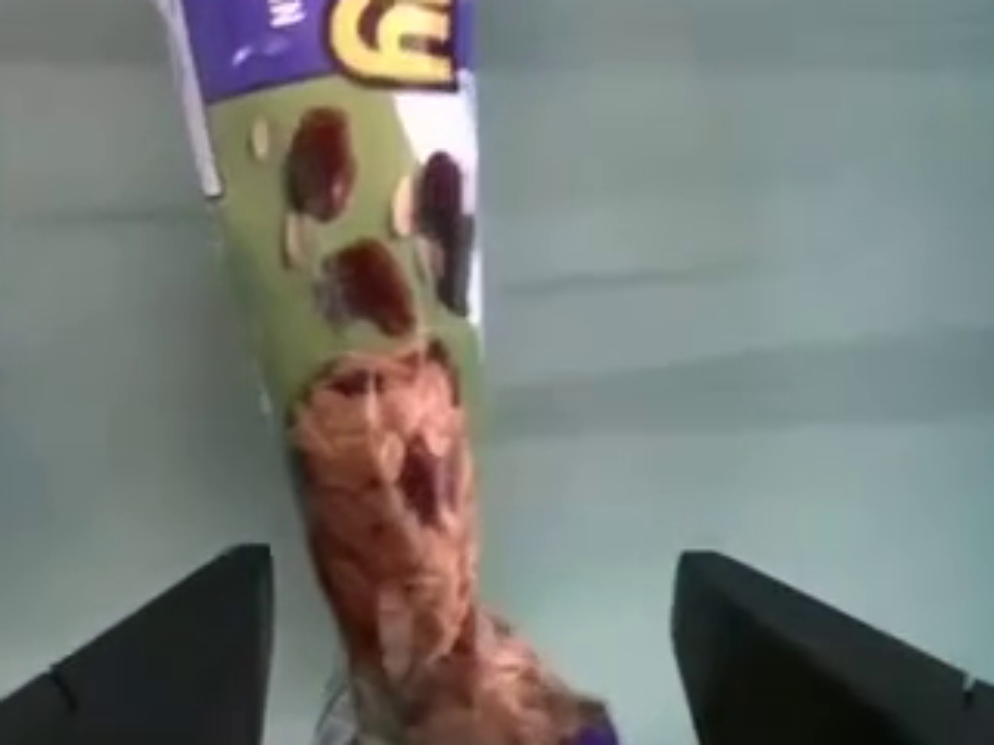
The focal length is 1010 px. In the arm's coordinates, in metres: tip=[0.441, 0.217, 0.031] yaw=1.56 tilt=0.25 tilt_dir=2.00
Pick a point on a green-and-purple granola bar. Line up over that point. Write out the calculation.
Green-and-purple granola bar: pixel (380, 451)
Where the gripper would land: (496, 601)
Gap right in the image ≈ -0.012 m
Gap up in the image ≈ 0.018 m
Image right, in the arm's axes = (cos(yaw), sin(yaw)) = (cos(1.56), sin(1.56)) = (0.011, 1.000)
Image up, in the arm's axes = (-sin(yaw), cos(yaw)) = (-1.000, 0.011)
Move = gap right · image right + gap up · image up = -0.012 · (0.011, 1.000) + 0.018 · (-1.000, 0.011) = (-0.018, -0.012) m
New position = tip + move = (0.441, 0.217) + (-0.018, -0.012) = (0.423, 0.205) m
Distance to move = √((-0.018)² + (-0.012)²) = 0.022 m
Lined up before the move (within 0.02 m)? 0.022 ≥ 0.02, so no
